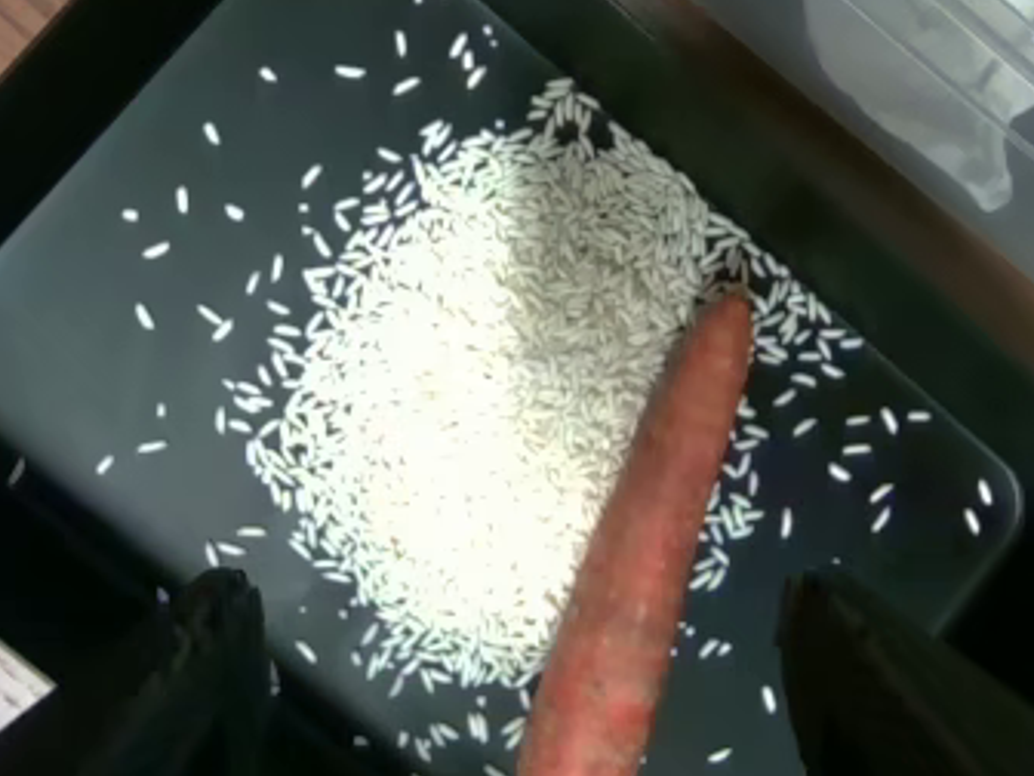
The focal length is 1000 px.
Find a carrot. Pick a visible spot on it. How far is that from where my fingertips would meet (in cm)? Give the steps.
Where the fingertips would meet: pixel (505, 620), depth: about 9.5 cm
Carrot: pixel (601, 691), depth: about 22.7 cm
Forward = object depth - fingertip depth = 22.7 - 9.5 = 13.2 cm
Right of the fingertips: about 2.0 cm
Down from the fingertips: about 6.3 cm
Straight-line distance = sqrt(forward^2 + right^2 + down^2) = sqrt(13.2^2 + 2.0^2 + 6.3^2) = 14.8 cm
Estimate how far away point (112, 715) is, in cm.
6.5
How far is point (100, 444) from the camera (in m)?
0.244
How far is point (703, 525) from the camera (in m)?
0.240
